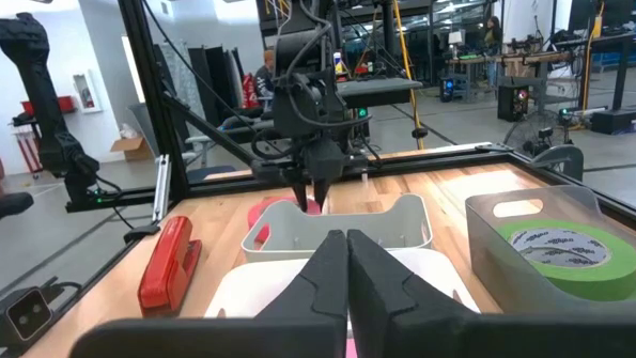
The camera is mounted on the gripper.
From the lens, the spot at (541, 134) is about 2350 millimetres away.
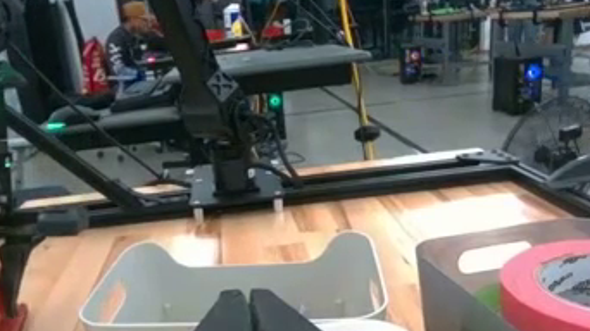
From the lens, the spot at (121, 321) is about 396 millimetres away.
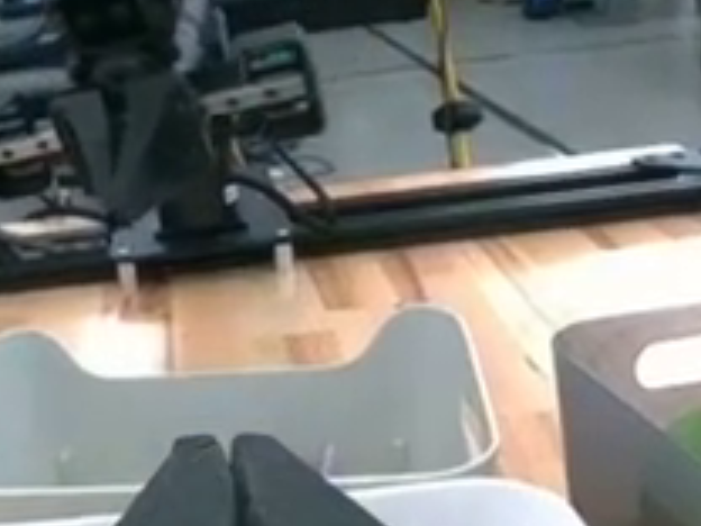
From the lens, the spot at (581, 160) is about 881 millimetres away.
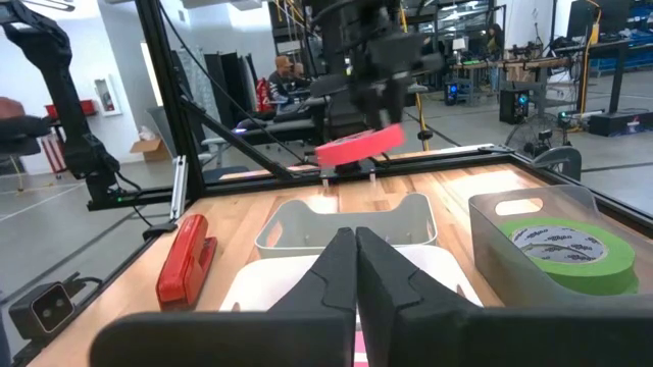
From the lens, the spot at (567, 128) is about 3682 millimetres away.
